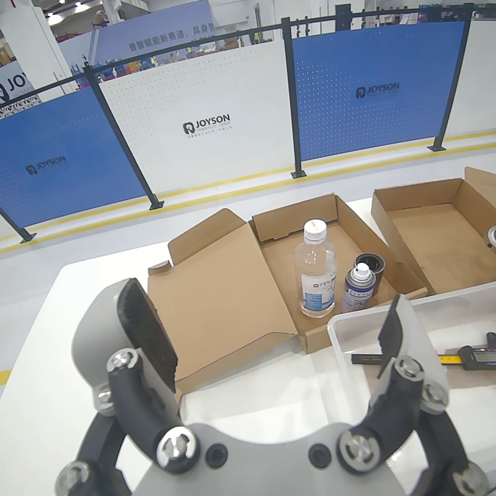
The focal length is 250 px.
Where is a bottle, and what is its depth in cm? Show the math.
Location: (315, 278)
Edge pixels: (294, 270), (336, 267)
Span in the image = √((336 - 294)² + (270 - 267)²) = 42 px
Actual span ≈ 6.3 cm
Distance = focal length · actual span / span in the image = 250 · 6.3 / 42 = 37.5 cm
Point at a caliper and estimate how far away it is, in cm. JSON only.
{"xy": [483, 356], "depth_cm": 34.5}
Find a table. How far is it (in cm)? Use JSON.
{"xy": [47, 334], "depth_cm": 51.8}
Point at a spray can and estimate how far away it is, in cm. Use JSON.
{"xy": [360, 288], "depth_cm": 36.6}
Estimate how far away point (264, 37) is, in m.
1.755
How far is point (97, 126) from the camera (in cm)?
193.6
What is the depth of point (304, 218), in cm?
58.4
